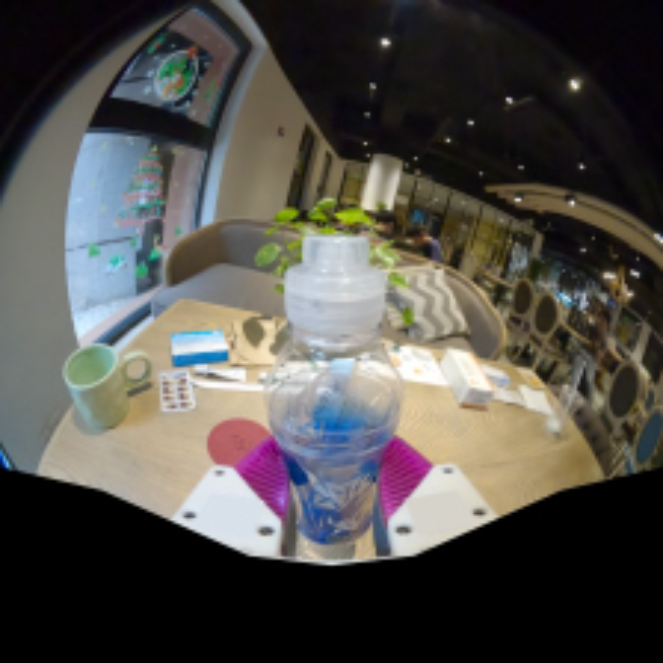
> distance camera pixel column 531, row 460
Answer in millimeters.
I'd say 340 mm.
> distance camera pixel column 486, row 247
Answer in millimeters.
I'd say 5648 mm.
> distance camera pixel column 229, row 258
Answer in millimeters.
I'd say 1438 mm.
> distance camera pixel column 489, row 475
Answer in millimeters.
I'd say 312 mm.
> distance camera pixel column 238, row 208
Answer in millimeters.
I'd say 1892 mm.
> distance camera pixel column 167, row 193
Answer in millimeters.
I'd say 1074 mm.
